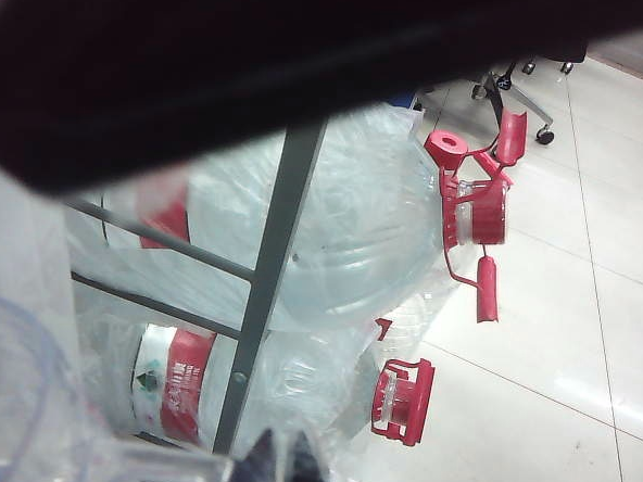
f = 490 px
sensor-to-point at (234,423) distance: 0.485 m
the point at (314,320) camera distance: 0.427 m
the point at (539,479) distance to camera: 0.828 m
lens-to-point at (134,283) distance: 0.451 m
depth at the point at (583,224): 1.415 m
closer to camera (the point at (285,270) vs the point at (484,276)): the point at (285,270)
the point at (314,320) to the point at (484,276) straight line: 0.189 m
